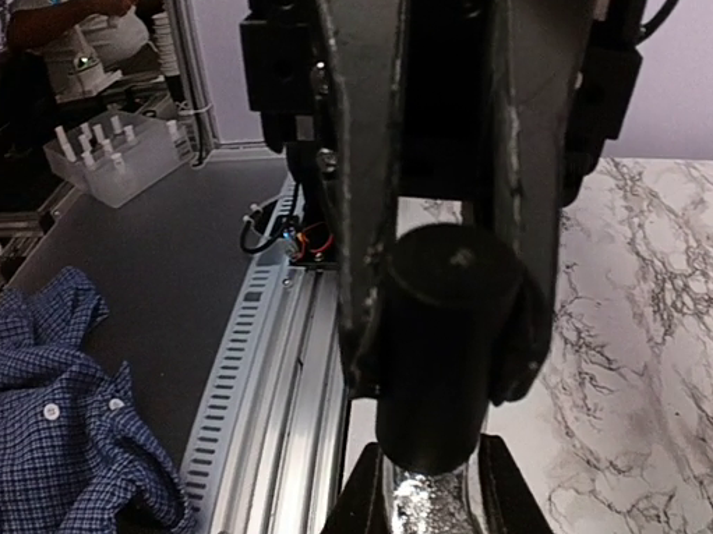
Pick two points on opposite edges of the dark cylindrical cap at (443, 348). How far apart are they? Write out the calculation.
Real size: about 1.4 cm
Endpoints: (380, 331), (492, 362)
Size in the image = sqrt((492 - 380)^2 + (362 - 331)^2) = 116 px
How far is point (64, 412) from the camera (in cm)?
26.8
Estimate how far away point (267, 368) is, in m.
0.40
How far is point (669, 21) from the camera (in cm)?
65.7
